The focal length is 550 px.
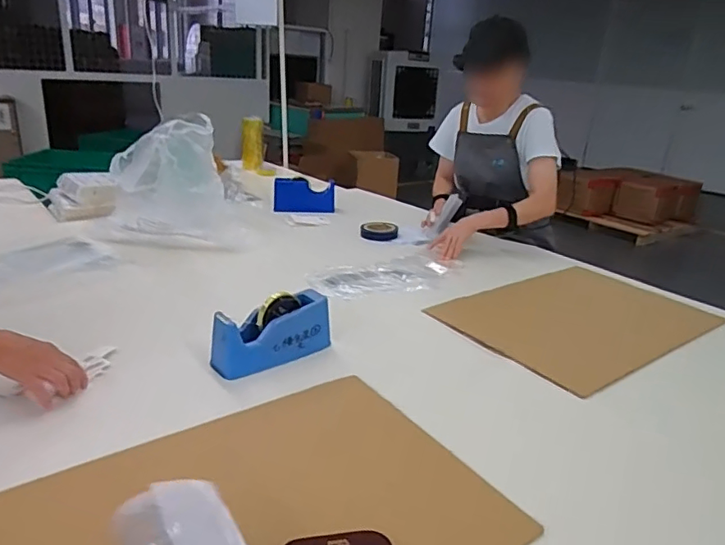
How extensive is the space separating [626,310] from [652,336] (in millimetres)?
119

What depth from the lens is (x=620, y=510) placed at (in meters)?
0.64

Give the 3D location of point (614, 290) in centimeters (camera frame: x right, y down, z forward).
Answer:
(57.0, 4.2, 124.0)

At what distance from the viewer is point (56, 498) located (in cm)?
59.7

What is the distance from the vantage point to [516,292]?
3.999 feet

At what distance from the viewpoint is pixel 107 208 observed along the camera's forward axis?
1535 mm

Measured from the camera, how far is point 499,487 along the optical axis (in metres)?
0.66

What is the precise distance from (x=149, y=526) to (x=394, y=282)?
2.602ft

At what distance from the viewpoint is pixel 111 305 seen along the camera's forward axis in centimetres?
104.8

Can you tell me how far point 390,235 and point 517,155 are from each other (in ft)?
1.30

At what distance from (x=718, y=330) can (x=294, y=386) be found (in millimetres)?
835

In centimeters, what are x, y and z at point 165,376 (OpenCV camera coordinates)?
(-31.0, 16.3, 86.2)

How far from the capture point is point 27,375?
0.76 m

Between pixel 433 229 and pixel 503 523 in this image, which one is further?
pixel 433 229

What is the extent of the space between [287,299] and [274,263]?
331 millimetres

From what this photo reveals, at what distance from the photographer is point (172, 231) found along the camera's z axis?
136.1cm

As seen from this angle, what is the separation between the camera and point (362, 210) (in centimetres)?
175.4

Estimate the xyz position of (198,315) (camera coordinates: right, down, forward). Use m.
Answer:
(-0.310, 0.081, 1.033)

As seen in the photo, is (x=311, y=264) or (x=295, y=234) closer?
(x=311, y=264)

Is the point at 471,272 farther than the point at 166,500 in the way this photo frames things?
Yes

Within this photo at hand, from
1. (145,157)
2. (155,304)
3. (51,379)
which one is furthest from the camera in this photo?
(145,157)

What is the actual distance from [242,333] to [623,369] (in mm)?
630

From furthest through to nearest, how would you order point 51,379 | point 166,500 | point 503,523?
point 51,379, point 503,523, point 166,500
